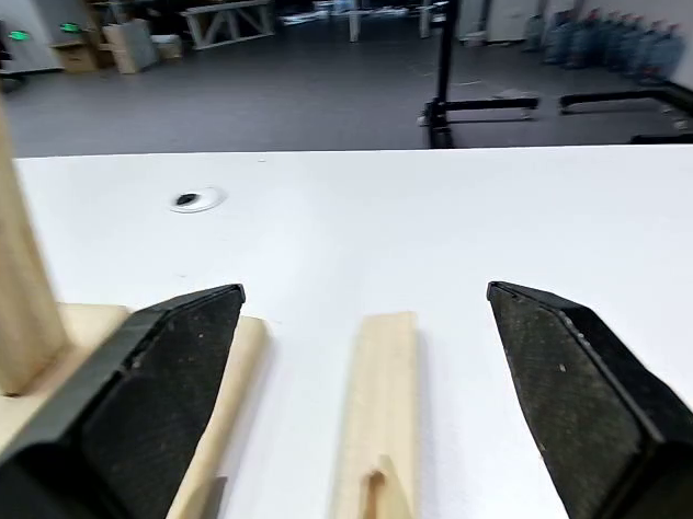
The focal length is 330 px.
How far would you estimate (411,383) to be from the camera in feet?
0.617

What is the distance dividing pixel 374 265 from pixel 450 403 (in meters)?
0.127

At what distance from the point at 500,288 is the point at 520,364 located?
0.072 ft

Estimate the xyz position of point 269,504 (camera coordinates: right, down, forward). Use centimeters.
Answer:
(-3.7, 11.7, 15.5)

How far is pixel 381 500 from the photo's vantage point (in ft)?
0.475

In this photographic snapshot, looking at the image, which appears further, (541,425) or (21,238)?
(21,238)

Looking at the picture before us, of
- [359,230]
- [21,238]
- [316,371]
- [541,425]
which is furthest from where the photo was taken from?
[359,230]

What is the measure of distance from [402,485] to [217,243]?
258 millimetres

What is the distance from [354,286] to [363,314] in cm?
3.0

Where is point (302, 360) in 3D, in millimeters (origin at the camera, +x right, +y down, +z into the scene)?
(-29, 66, 213)

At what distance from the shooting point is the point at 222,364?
84 millimetres

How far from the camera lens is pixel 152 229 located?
0.350 meters

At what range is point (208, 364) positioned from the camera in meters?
0.078

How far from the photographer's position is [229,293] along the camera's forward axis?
8.9cm

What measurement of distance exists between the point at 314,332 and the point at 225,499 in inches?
4.10

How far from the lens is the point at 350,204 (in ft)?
1.163

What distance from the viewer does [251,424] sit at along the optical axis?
184 mm

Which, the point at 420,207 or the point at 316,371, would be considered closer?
the point at 316,371

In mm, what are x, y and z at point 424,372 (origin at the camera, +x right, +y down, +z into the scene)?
(48, 69, 198)

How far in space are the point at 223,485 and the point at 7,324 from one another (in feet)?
0.439

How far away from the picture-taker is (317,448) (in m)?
0.172

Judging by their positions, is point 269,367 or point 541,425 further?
point 269,367

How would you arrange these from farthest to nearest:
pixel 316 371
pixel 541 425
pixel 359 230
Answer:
pixel 359 230 > pixel 316 371 > pixel 541 425
